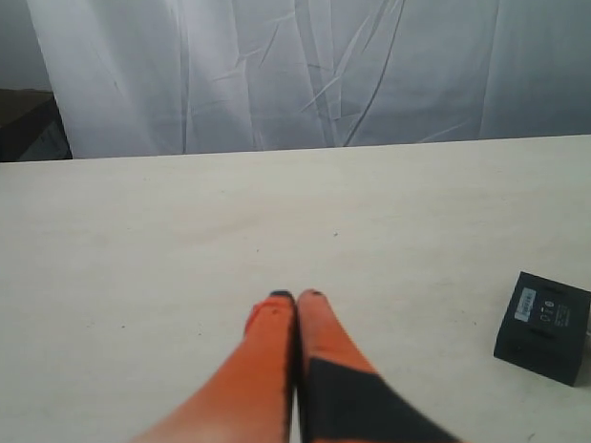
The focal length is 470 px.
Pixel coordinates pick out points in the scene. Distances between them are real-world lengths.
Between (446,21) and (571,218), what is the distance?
389 millimetres

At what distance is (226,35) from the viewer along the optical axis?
731 millimetres

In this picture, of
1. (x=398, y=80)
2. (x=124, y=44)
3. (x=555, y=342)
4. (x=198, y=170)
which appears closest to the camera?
(x=555, y=342)

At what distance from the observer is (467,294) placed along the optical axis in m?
0.420

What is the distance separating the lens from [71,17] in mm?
688

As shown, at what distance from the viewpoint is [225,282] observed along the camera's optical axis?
442mm

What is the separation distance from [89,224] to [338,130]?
1.518 ft

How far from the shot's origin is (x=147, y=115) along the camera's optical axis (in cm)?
77.8

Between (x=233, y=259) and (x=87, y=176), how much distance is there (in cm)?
29.1

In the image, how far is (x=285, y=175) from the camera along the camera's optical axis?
24.79 inches

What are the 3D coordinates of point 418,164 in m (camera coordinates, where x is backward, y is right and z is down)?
(-0.650, 0.171, -0.079)

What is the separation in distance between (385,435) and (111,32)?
30.41 inches

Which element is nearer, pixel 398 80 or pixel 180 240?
pixel 180 240

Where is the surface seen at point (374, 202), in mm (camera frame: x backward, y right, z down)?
(-561, 95, -22)

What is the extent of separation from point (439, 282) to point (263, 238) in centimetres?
18.4

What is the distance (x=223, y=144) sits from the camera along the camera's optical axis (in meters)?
0.829

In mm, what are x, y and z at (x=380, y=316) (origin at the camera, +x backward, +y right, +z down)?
(-401, 71, 80)

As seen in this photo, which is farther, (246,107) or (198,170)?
(246,107)

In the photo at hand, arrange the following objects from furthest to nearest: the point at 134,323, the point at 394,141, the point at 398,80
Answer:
the point at 394,141
the point at 398,80
the point at 134,323

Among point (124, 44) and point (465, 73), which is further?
point (465, 73)

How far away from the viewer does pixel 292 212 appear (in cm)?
54.7

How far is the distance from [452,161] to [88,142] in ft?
1.920

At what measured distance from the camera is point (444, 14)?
2.417 ft
